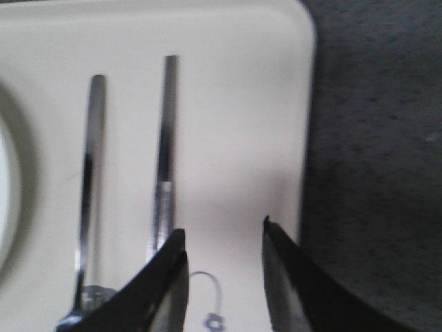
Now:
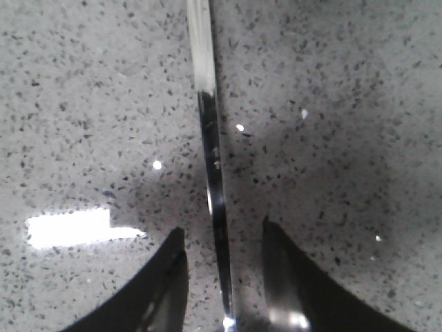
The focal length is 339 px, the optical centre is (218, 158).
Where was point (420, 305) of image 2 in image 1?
out of view
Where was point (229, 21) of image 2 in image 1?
out of view
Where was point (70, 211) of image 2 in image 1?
out of view
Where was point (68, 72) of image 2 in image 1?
out of view
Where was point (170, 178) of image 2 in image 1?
out of view
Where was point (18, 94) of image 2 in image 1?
out of view
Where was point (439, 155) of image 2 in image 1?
out of view
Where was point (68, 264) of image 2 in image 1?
out of view
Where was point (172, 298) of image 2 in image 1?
on the gripper
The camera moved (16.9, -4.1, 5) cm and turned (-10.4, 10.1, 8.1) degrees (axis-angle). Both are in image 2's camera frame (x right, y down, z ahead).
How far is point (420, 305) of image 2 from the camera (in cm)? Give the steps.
In image 1: out of view, so can't triangulate
Estimated depth ~ 14.7 cm
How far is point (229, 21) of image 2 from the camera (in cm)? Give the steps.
In image 1: out of view, so can't triangulate
Estimated depth ~ 13.5 cm
